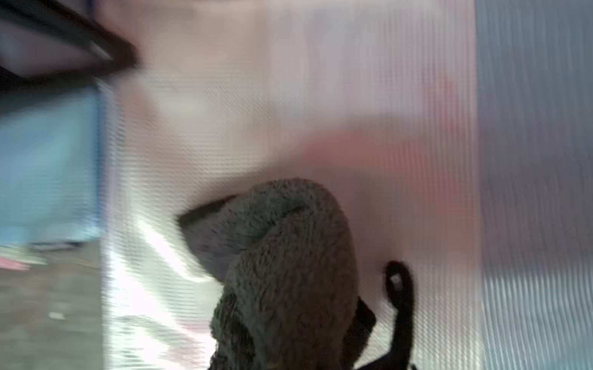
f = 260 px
How far back from the lens is the surface at <10, 263>? Round it. 7 inches
how far away is the surface at <398, 154> from the camera in this shot
Round it. 7 inches
is the surface at <99, 112> further away than 10 inches from cam
Return a boolean. false
So how far is the surface at <490, 90> from the surface at <388, 304>? Round it. 6 inches
